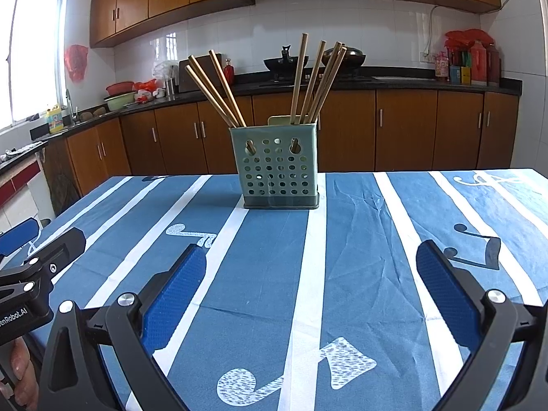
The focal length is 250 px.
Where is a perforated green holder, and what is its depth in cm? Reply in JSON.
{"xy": [276, 176], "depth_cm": 40.5}
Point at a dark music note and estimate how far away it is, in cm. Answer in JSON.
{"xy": [493, 246], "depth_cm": 28.5}
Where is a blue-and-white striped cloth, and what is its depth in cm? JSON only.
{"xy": [311, 328], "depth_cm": 21.1}
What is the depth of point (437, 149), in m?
1.573
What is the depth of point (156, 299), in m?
0.068
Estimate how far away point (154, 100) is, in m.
1.817
